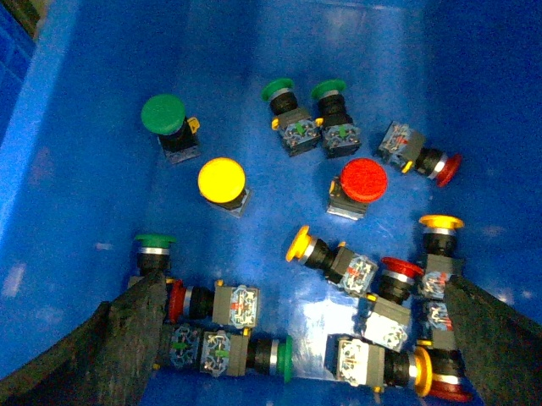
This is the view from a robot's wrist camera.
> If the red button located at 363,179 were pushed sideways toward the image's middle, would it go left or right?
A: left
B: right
A
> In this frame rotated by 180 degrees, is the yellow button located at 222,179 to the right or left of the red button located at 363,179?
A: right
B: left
A
